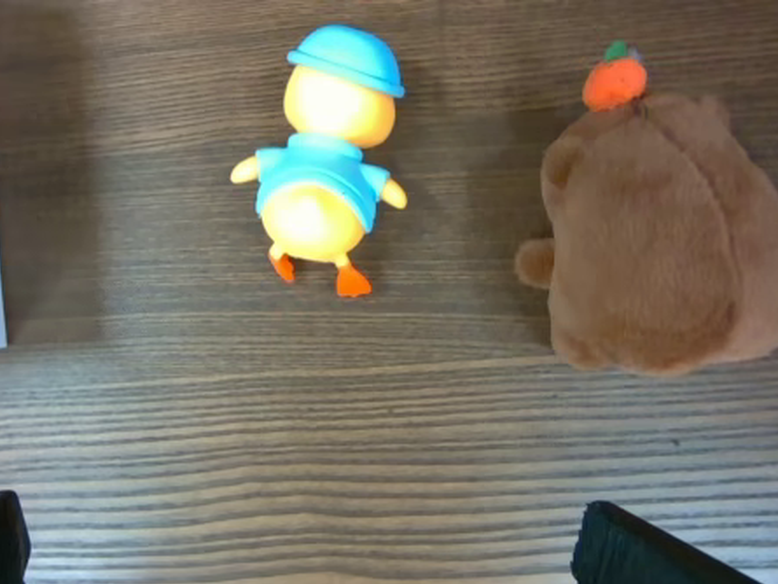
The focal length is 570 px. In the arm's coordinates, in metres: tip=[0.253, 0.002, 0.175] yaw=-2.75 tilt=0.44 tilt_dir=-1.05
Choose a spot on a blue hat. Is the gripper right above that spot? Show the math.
Blue hat: pixel (341, 51)
Spot straight below the gripper: (335, 387)
Gap right in the picture ≈ 0.002 m
Gap up in the picture ≈ 0.147 m
Picture right, in the arm's axes = (cos(yaw), sin(yaw)) = (cos(-2.75), sin(-2.75)) = (-0.924, -0.382)
Picture up, in the arm's axes = (-sin(yaw), cos(yaw)) = (0.382, -0.924)
Move = gap right * picture right + gap up * picture up = 0.002 * (-0.924, -0.382) + 0.147 * (0.382, -0.924) = (0.054, -0.137) m
Goal = tip + move = (0.253, 0.002) + (0.054, -0.137) = (0.307, -0.135) m
Length of the move = sqrt(0.054^2 + (-0.137)^2) = 0.147 m
Lined up (within 0.02 m)? 0.147 >= 0.02, so no
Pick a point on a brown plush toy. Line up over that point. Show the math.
Brown plush toy: pixel (668, 264)
Spot straight below the gripper: (335, 387)
Gap right in the picture ≈ 0.115 m
Gap up in the picture ≈ 0.054 m
Picture right, in the arm's axes = (cos(yaw), sin(yaw)) = (cos(-2.75), sin(-2.75)) = (-0.924, -0.382)
Picture up, in the arm's axes = (-sin(yaw), cos(yaw)) = (0.382, -0.924)
Move = gap right * picture right + gap up * picture up = 0.115 * (-0.924, -0.382) + 0.054 * (0.382, -0.924) = (-0.086, -0.094) m
Goal = tip + move = (0.253, 0.002) + (-0.086, -0.094) = (0.167, -0.092) m
Length of the move = sqrt((-0.086)^2 + (-0.094)^2) = 0.127 m
Lined up to begin with (within 0.02 m)? 0.127 >= 0.02, so no
